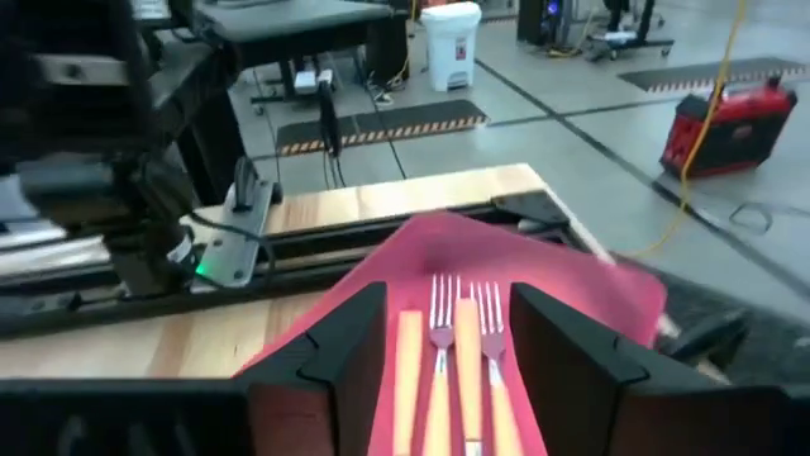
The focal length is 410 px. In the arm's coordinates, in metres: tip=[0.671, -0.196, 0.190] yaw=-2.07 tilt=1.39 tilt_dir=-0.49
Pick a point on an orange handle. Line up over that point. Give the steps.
Orange handle: at (409, 328)
Spot straight below the gripper: below the picture
Error right in the picture ≈ -0.022 m
Error up in the picture ≈ 0.143 m
Picture right, in the arm's axes = (cos(yaw), sin(yaw)) = (cos(-2.07), sin(-2.07)) = (-0.479, -0.878)
Picture up, in the arm's axes = (-sin(yaw), cos(yaw)) = (0.878, -0.479)
Move = error right × picture right + error up × picture up = -0.022 × (-0.479, -0.878) + 0.143 × (0.878, -0.479) = (0.136, -0.049) m
New position = tip + move = (0.671, -0.196) + (0.136, -0.049) = (0.807, -0.245) m
Distance to move = √(0.136² + (-0.049)²) = 0.145 m
Lined up already (within 0.02 m)? 0.145 ≥ 0.02, so no
